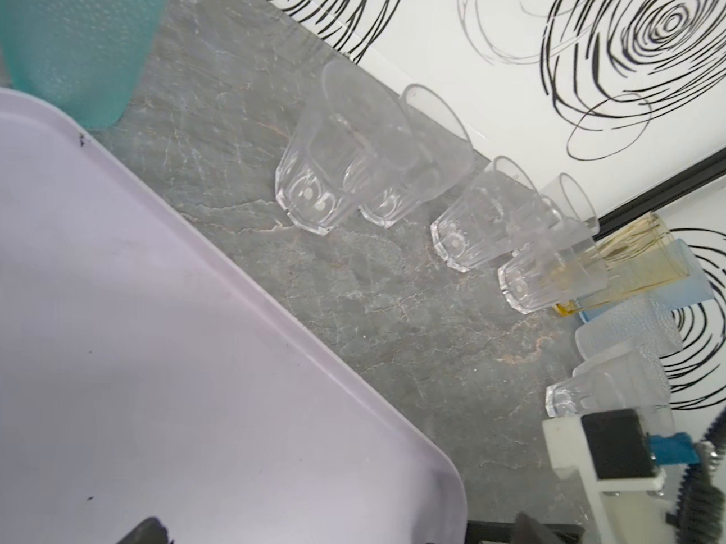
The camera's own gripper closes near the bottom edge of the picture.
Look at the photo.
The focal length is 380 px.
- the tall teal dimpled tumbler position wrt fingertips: Left: 122 millimetres, up: 123 millimetres, forward: 153 millimetres.
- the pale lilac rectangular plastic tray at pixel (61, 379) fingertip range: 155 millimetres.
